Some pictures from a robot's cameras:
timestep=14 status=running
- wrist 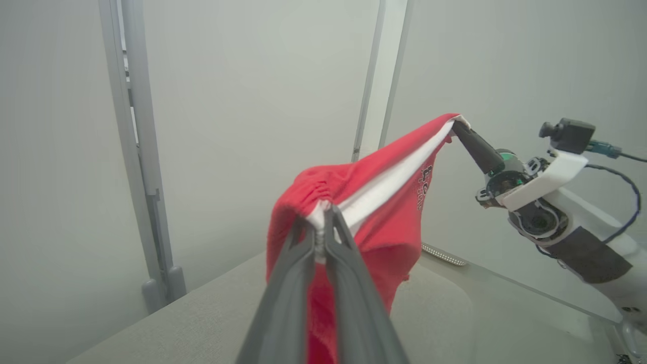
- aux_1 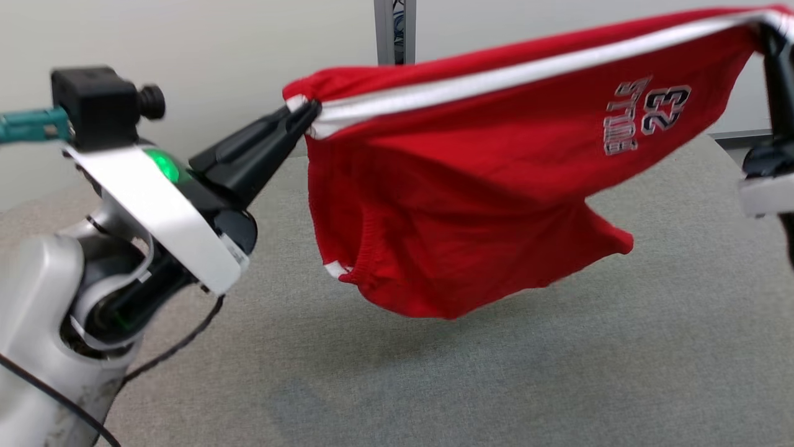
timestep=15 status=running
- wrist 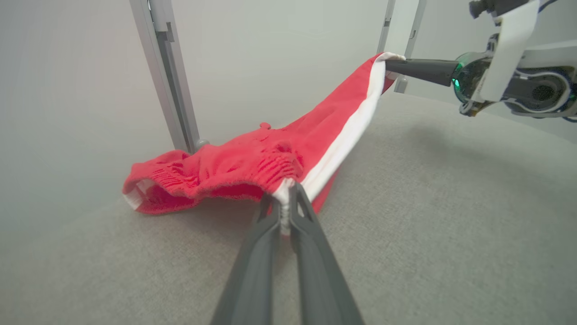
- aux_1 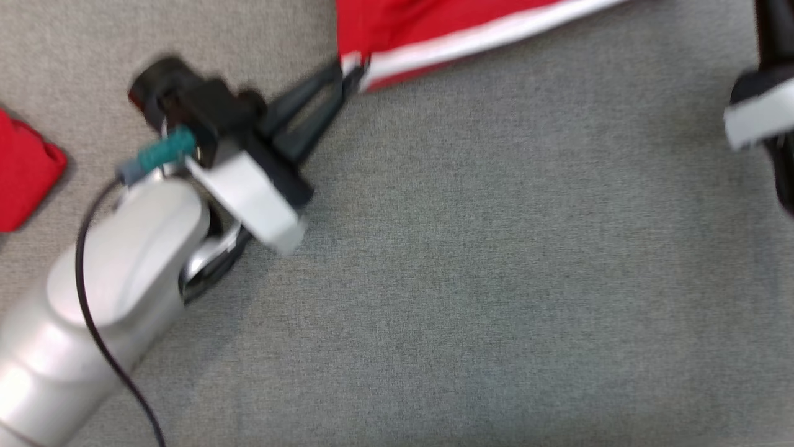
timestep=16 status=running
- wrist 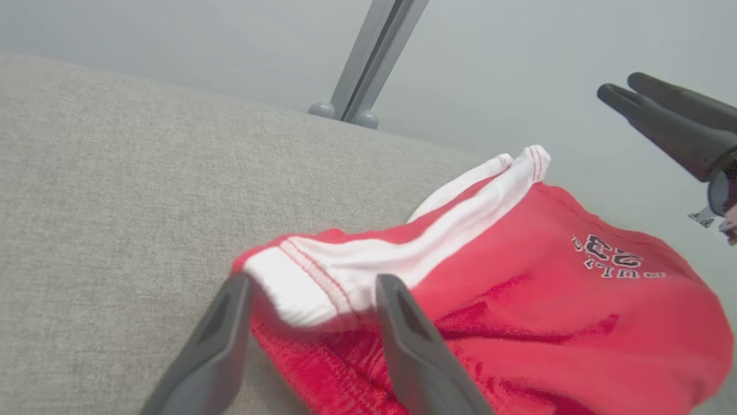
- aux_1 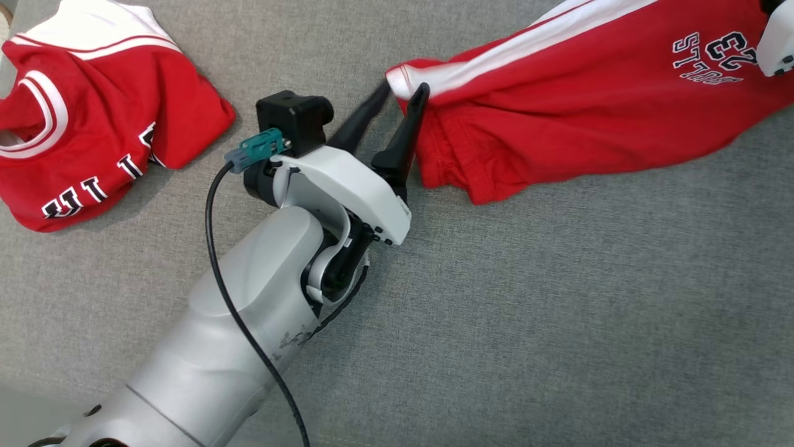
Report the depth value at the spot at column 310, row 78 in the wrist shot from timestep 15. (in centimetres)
81.4 cm
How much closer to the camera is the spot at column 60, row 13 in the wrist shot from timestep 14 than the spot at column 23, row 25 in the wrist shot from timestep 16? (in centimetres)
11.4 cm
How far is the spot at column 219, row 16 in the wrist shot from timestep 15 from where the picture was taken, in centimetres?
47.9 cm
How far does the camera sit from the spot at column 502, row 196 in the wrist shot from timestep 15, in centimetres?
25.8 cm
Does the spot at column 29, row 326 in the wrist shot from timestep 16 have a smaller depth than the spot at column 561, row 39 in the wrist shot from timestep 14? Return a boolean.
true
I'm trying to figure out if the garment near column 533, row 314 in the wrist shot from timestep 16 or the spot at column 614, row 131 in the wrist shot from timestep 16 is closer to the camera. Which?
the garment near column 533, row 314 in the wrist shot from timestep 16
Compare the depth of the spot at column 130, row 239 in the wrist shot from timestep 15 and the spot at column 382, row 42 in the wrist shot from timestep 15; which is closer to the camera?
the spot at column 130, row 239 in the wrist shot from timestep 15
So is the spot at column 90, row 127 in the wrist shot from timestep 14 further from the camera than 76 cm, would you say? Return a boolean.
false
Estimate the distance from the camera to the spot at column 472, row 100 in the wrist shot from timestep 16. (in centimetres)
66.9 cm
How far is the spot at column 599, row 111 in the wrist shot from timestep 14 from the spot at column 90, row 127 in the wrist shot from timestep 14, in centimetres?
110.5 cm
